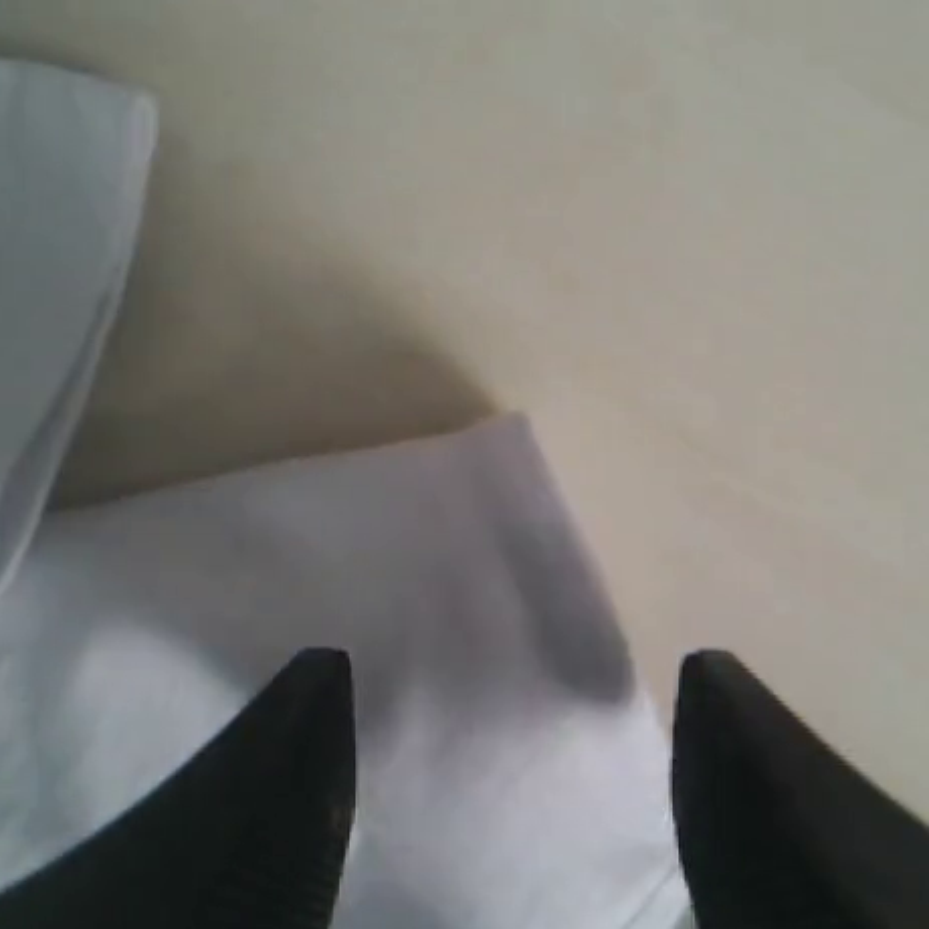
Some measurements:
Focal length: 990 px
tool tip to the white T-shirt located at column 275, row 586, distance please
Roughly is fine.
Answer:
4 centimetres.
